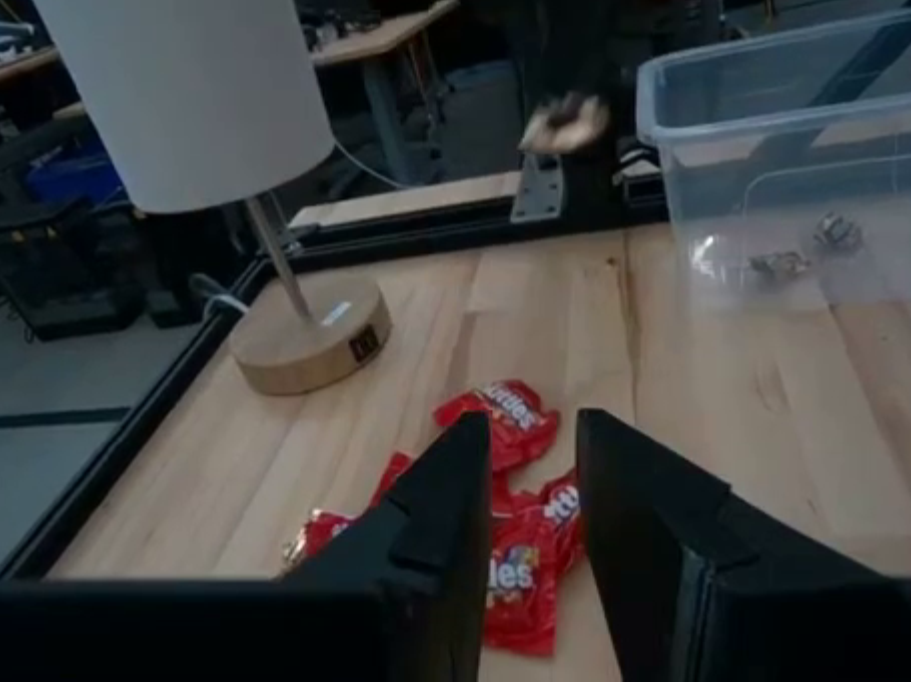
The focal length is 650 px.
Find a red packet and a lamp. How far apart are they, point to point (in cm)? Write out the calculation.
Red packet: at (525, 425), depth ≈ 41.5 cm
Lamp: at (177, 39), depth ≈ 38.9 cm
Offset in the image plane ≈ 31.8 cm
Depth offset = 41.5 − 38.9 = 2.6 cm
Total distance = √(offset in the image plane² + depth offset²) = √(31.8² + 2.6²) = 31.9 cm
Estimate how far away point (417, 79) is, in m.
3.008
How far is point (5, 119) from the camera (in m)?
3.157
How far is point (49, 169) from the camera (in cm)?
297.4
